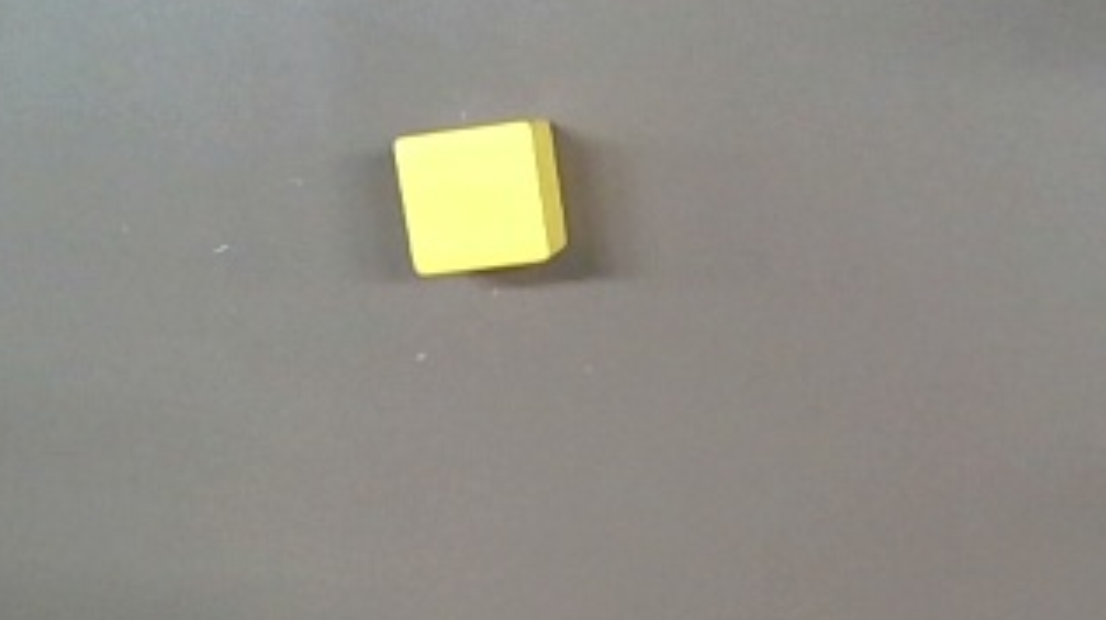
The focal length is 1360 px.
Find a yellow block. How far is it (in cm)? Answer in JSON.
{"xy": [477, 187], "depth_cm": 48.0}
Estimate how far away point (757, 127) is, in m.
0.52
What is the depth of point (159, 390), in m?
0.56
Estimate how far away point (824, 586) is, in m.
0.56
